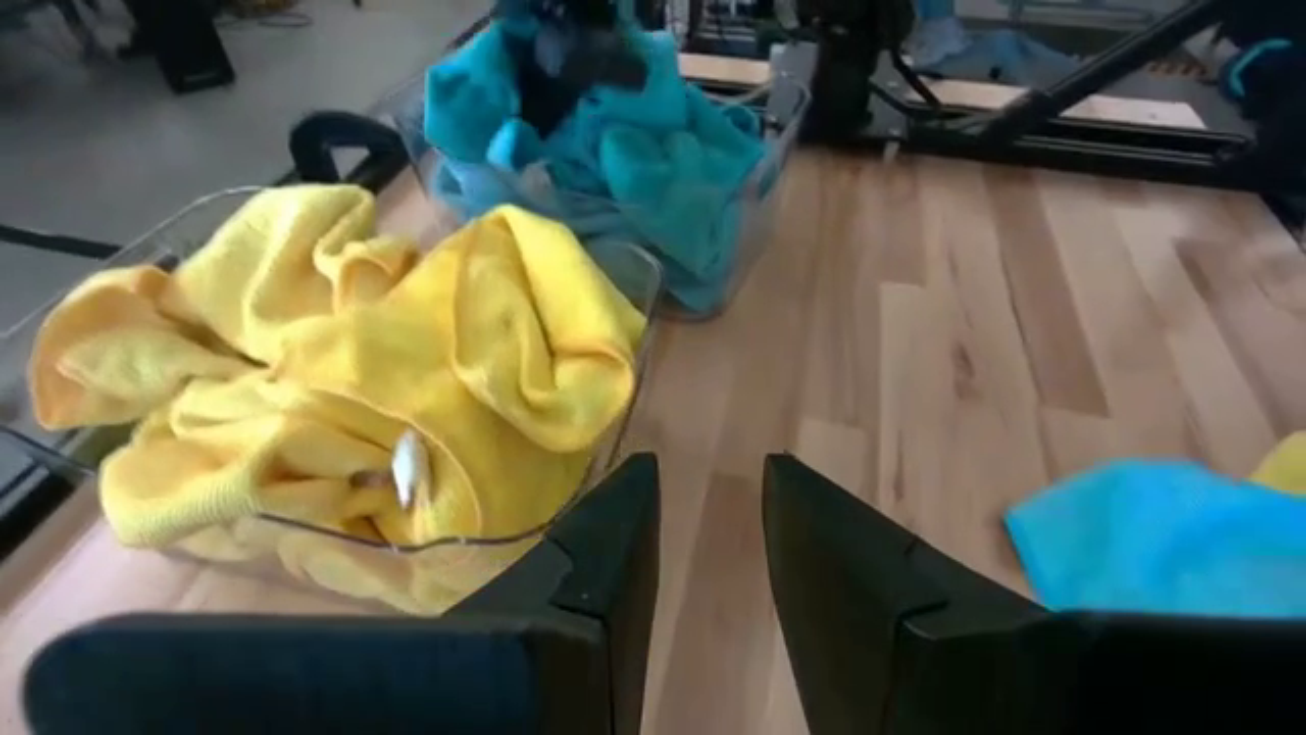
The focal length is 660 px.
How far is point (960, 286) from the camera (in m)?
0.470
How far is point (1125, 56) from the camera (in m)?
0.511
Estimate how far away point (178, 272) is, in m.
0.310
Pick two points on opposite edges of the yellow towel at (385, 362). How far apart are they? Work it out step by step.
True span: about 25.7 cm
Endpoints: (34, 392), (638, 341)
Span in the image = sqrt((638 - 34)^2 + (392 - 341)^2) = 606 px
